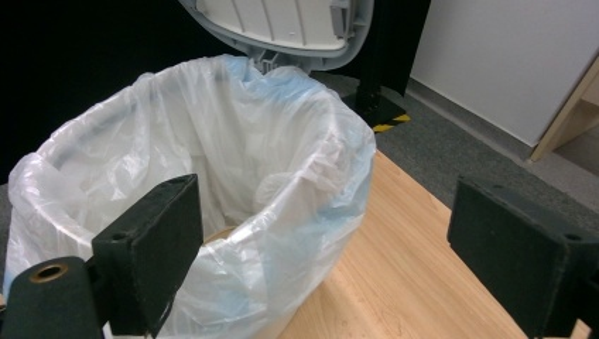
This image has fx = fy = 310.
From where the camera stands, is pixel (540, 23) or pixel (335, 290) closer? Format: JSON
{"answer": "pixel (335, 290)"}

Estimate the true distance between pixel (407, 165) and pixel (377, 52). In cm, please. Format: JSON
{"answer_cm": 55.5}

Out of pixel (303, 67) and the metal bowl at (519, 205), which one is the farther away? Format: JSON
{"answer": null}

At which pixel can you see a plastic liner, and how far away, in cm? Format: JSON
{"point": [212, 175], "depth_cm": 35.5}

